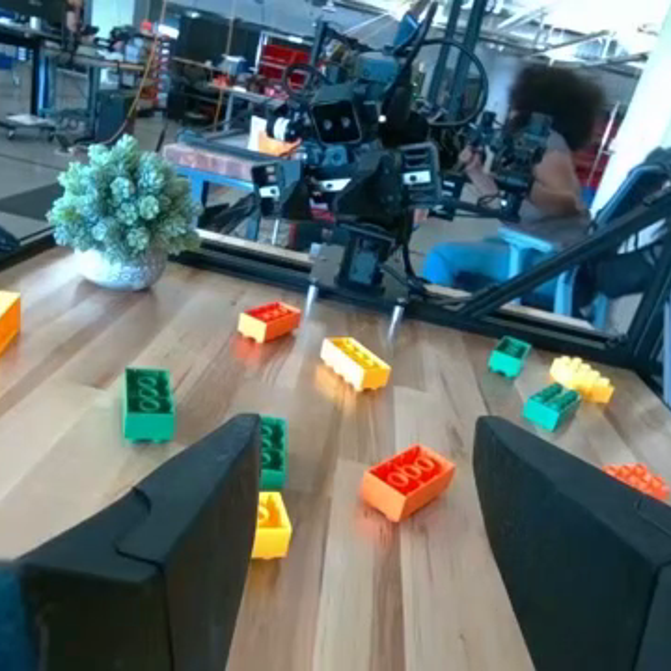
If this picture were rotated 180 degrees, would the orange-red block at x=403, y=483 end up to the left or right of the green block at x=146, y=381?
[A] left
[B] right
[A]
With x set to the green block at x=146, y=381's center column, would img[:, :x] contain the orange-red block at x=403, y=483's center?
[A] no
[B] yes
[A]
